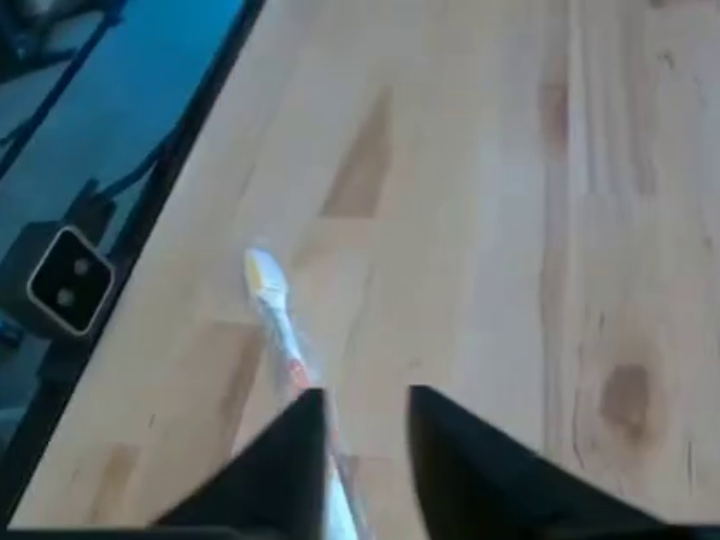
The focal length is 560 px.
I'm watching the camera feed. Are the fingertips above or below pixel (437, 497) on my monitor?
Above.
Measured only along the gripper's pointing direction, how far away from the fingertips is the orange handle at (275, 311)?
16.1 centimetres.
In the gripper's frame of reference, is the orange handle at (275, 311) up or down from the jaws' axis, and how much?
Down by 4.1 centimetres.
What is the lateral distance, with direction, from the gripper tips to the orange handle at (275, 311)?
Left by 3.4 centimetres.
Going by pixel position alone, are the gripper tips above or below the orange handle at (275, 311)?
Below.
